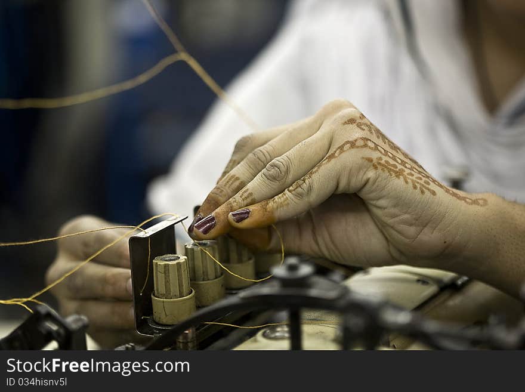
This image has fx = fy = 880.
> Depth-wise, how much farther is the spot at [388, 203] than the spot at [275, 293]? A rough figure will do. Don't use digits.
Ten centimetres
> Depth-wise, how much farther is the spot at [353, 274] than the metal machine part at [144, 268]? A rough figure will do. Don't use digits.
Nine centimetres
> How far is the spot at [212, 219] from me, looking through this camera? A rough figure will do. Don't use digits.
Forty-four centimetres
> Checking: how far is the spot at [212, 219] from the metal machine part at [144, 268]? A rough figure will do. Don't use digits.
Four centimetres
